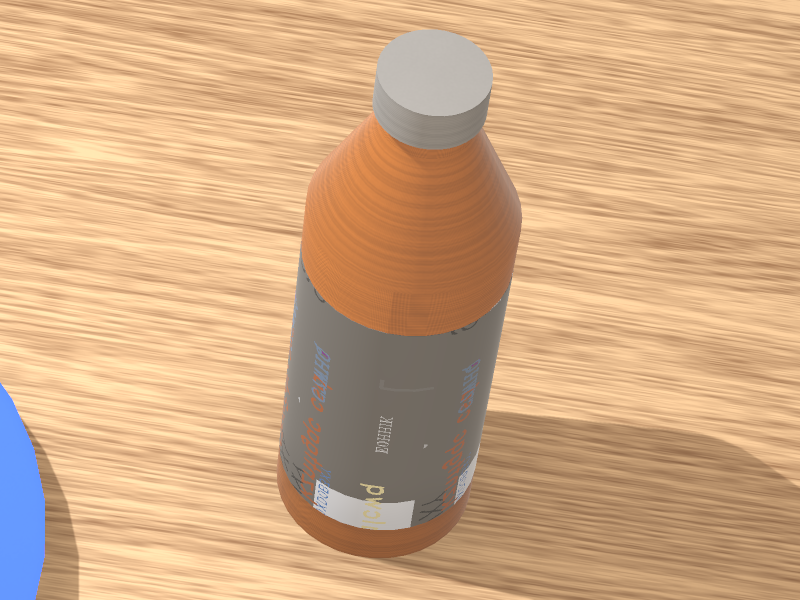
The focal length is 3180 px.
the bottle near (399, 307) z distance from camera: 84.4cm
closer to viewer the spot at pixel (499, 167) vs the spot at pixel (515, 279): the spot at pixel (499, 167)
line length the spot at pixel (77, 435) to the bottle near (399, 307): 15.3cm
depth of the spot at pixel (74, 34): 105.6cm
